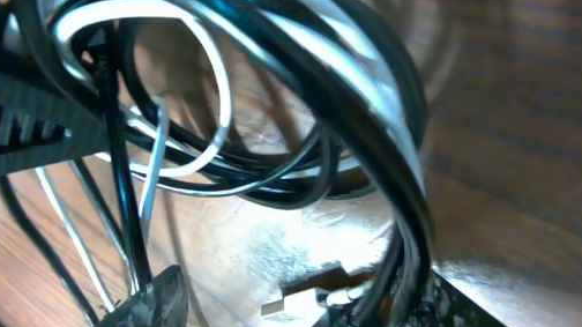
is it lined up with the plug at (303, 299) within 1.2 cm or not
True or false?
Answer: false
From the tips of the fingers, how far forward along the approach axis is the plug at (303, 299)? Tell me briefly.
Answer: Approximately 3 cm.
